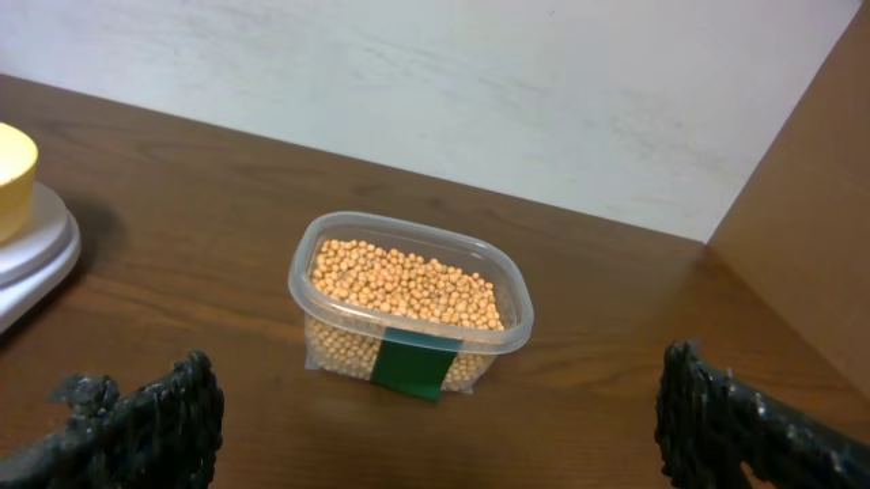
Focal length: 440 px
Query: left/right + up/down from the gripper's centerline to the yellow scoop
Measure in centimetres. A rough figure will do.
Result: 25 cm to the left, then 1 cm up
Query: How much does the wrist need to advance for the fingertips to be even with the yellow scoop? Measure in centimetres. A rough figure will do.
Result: 19 cm
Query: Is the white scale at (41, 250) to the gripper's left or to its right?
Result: left
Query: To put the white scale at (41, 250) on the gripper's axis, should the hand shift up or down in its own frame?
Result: down
